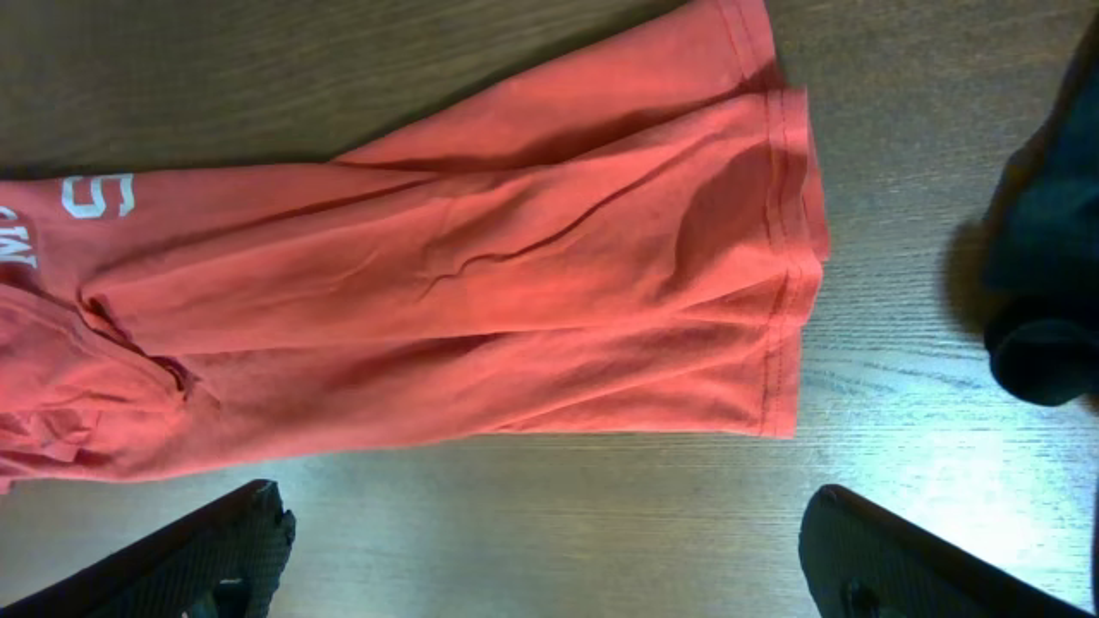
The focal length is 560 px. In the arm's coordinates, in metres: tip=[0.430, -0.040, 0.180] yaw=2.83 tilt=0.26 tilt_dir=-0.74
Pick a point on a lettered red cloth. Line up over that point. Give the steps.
Lettered red cloth: pixel (536, 272)
Spot straight below the gripper: (634, 276)
Error right in the image ≈ -0.044 m
Error up in the image ≈ -0.001 m
Image right, in the arm's axes = (cos(yaw), sin(yaw)) = (cos(2.83), sin(2.83)) = (-0.952, 0.307)
Image up, in the arm's axes = (-sin(yaw), cos(yaw)) = (-0.307, -0.952)
Move = error right * image right + error up * image up = -0.044 * (-0.952, 0.307) + (-0.001) * (-0.307, -0.952) = (0.042, -0.013) m
New position = tip + move = (0.430, -0.040) + (0.042, -0.013) = (0.472, -0.053) m
Distance to move = sqrt(0.042^2 + (-0.013)^2) = 0.044 m
Lined up to begin with (within 0.02 m)? 0.044 >= 0.02, so no
